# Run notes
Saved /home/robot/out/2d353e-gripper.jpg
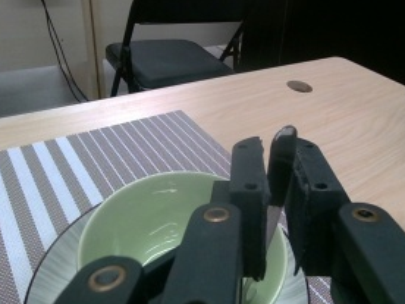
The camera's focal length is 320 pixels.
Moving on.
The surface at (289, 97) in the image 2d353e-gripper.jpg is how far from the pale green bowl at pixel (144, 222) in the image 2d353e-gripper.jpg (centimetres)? roughly 37.7 cm
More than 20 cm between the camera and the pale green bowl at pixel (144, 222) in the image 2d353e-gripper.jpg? yes
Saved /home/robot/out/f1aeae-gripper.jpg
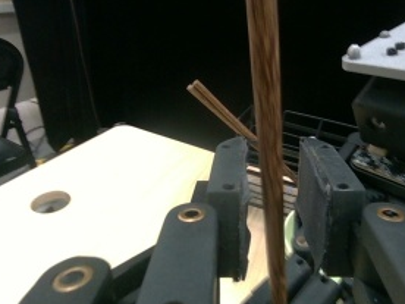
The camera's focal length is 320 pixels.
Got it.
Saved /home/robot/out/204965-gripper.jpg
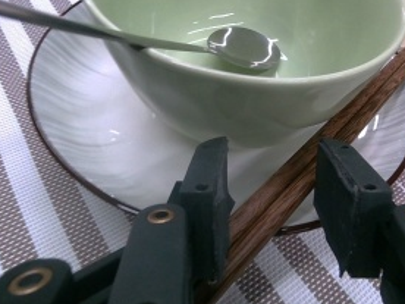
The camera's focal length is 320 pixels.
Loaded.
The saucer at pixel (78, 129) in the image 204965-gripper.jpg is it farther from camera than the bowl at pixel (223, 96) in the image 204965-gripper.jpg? yes
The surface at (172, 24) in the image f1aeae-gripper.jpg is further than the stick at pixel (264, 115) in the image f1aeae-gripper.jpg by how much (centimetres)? It's 115.3 cm farther away.
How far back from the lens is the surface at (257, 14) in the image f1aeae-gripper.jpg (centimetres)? Depth: 6.1 cm.
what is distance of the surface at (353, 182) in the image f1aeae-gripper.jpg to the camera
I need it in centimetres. About 7.6 cm.
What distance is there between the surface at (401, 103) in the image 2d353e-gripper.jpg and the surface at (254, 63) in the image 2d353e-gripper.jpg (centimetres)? About 120.1 cm apart.
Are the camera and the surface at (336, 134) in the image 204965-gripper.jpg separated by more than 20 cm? no
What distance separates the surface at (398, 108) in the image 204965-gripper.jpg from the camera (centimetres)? I'd estimate 14.5 cm.
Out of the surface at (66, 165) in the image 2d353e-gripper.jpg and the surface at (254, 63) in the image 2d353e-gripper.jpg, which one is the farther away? My answer is the surface at (254, 63) in the image 2d353e-gripper.jpg.
